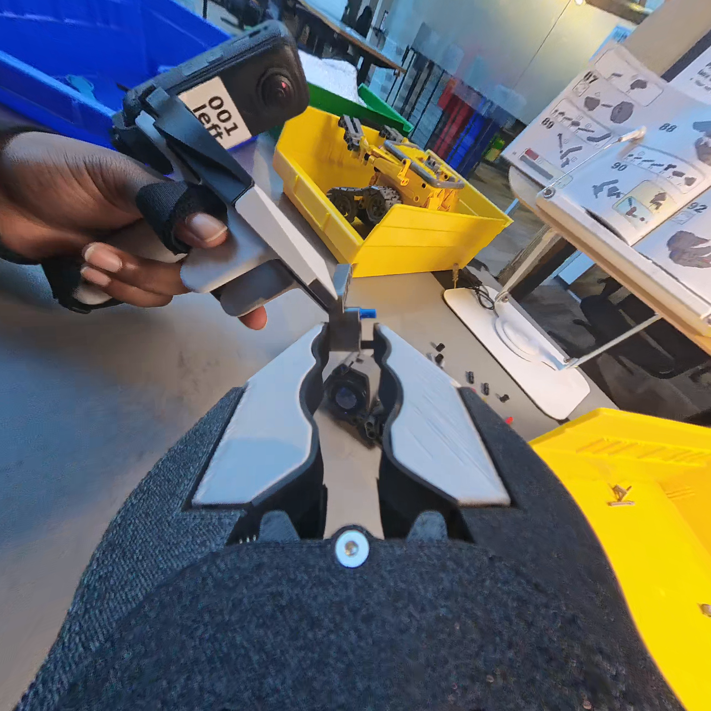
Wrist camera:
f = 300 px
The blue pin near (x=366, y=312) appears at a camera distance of 15.0 centimeters.
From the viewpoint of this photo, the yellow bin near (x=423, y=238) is 36.7 centimeters away.
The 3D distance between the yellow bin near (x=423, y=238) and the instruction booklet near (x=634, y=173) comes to 20.8 centimeters.
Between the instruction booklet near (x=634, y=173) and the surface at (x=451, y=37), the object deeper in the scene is the surface at (x=451, y=37).
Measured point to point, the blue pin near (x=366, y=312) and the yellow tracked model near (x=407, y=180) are 28.9 centimeters apart.
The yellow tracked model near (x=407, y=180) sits 36.0 centimeters from the camera.
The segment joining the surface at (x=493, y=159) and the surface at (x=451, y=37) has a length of 161.8 centimeters.
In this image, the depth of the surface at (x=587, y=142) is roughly 32.2 centimeters.
